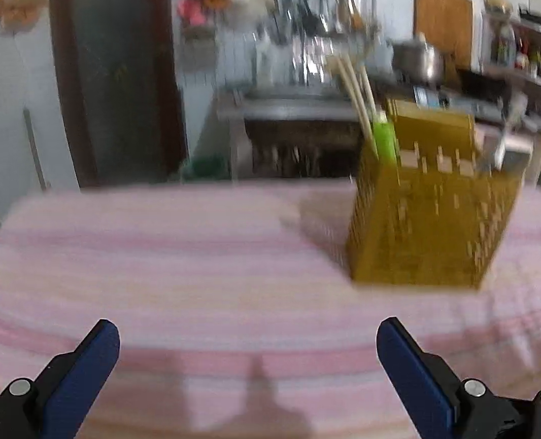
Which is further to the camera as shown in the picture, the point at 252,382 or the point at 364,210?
the point at 364,210

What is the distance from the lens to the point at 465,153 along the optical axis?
11.36 inches

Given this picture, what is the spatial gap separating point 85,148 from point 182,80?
651mm

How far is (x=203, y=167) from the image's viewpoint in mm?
1452

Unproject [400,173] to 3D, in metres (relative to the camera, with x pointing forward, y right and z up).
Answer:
(0.234, 0.104, 0.037)

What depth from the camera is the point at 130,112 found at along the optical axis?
141.0 centimetres

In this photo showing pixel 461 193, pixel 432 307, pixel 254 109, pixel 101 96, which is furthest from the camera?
pixel 101 96

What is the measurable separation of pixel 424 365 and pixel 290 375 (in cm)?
15.6

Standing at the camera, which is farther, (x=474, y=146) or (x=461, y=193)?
(x=474, y=146)

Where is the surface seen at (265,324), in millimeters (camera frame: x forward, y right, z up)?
(254, -3, -88)

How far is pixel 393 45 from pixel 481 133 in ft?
1.776

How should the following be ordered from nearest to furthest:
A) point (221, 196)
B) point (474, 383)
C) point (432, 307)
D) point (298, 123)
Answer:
point (474, 383)
point (432, 307)
point (221, 196)
point (298, 123)

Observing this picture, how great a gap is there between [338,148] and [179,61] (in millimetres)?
848

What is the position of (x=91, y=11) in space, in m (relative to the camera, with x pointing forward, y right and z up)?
(1.085, -0.835, 1.034)

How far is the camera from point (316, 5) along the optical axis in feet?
3.886

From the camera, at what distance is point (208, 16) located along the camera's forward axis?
3.882 ft

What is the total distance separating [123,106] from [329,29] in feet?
3.470

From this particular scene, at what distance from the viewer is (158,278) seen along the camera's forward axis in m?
0.290

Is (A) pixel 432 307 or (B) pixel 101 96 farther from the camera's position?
(B) pixel 101 96

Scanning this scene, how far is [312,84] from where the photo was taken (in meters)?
1.388

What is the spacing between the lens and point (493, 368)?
20.1 cm

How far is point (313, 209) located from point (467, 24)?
6.050ft

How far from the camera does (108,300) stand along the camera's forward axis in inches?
10.14
